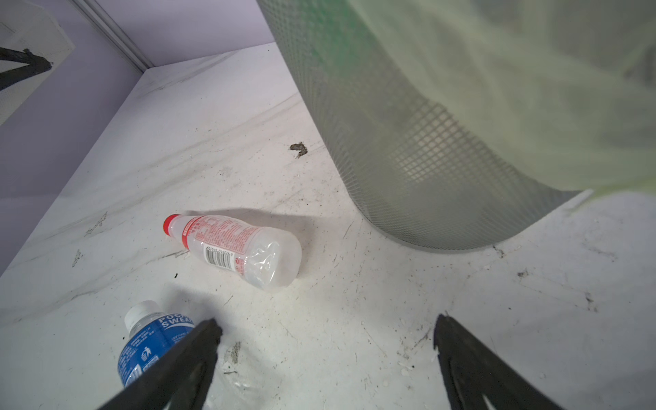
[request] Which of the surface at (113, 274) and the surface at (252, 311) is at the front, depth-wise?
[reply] The surface at (252, 311).
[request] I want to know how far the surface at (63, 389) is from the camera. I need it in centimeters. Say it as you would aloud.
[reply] Twenty-seven centimetres.
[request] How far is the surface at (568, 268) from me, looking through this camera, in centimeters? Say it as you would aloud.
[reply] Nineteen centimetres.
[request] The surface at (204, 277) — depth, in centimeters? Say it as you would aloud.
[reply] Twenty-nine centimetres.
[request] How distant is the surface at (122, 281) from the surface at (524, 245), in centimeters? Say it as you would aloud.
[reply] Forty-eight centimetres.
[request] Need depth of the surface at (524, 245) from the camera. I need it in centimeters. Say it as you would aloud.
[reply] Twenty-one centimetres.
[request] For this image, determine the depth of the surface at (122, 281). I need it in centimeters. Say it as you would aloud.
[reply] Thirty-two centimetres.
